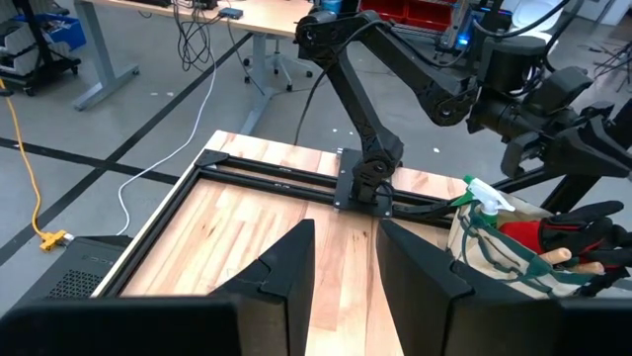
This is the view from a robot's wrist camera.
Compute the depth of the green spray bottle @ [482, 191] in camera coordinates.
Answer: Looks like 542 millimetres.
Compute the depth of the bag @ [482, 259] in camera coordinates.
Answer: Looks like 541 millimetres.
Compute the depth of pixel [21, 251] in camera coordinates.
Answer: Looks like 1411 millimetres.
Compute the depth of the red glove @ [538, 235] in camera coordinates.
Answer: Looks like 488 millimetres.
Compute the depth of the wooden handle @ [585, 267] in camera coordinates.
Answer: Looks like 454 millimetres.
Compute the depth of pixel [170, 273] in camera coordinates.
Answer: Looks like 532 millimetres.
